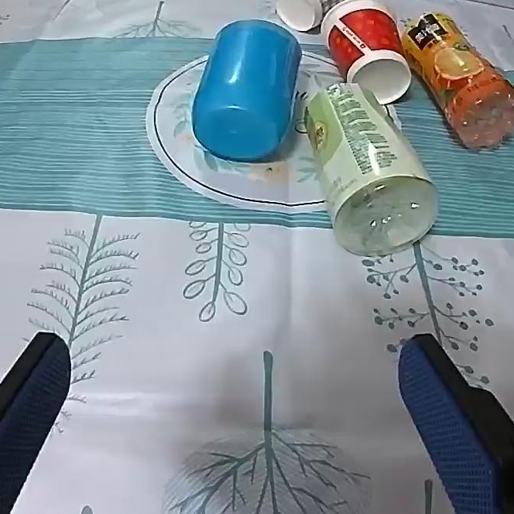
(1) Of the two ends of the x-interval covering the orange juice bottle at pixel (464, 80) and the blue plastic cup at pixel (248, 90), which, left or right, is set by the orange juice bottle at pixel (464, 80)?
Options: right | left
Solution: right
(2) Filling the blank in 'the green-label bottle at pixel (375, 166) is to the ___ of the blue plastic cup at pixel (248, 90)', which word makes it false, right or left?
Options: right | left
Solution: left
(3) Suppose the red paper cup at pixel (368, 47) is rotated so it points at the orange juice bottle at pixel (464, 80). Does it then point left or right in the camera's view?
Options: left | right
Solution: right
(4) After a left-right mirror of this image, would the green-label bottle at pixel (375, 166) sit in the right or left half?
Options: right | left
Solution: left
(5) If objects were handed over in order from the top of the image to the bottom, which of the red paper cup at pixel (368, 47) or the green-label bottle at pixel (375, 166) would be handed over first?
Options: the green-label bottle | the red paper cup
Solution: the red paper cup
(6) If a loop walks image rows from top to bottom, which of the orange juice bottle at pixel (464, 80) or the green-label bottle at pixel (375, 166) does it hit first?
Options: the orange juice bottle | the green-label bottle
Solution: the orange juice bottle
